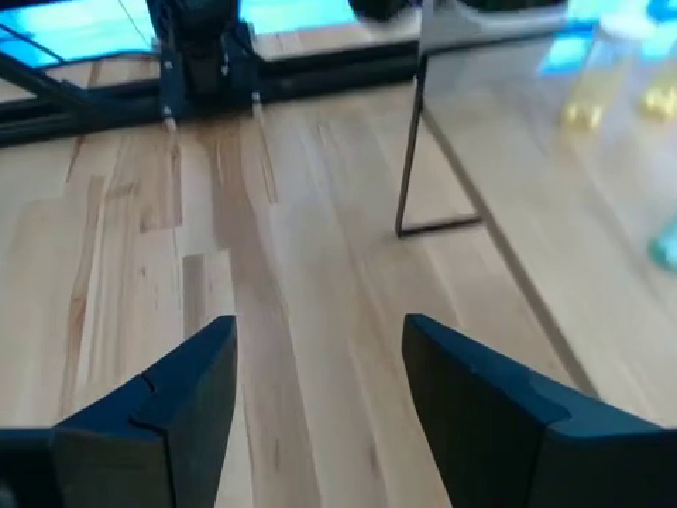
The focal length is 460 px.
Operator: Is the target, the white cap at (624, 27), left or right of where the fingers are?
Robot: Right
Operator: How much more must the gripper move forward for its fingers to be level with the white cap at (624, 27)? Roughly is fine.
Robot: 0.18 m
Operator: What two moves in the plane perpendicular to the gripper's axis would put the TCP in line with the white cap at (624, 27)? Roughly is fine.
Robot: Right: 0.18 m; up: 0.09 m
